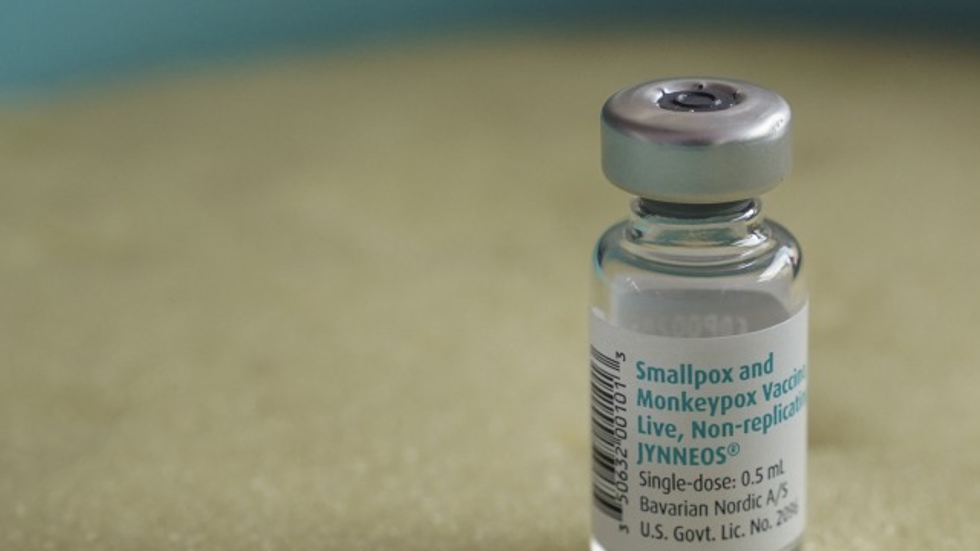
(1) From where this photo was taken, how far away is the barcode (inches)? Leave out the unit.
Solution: 8.4
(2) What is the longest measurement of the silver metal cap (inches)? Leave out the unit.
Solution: 0.5
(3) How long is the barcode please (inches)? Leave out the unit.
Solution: 0.5
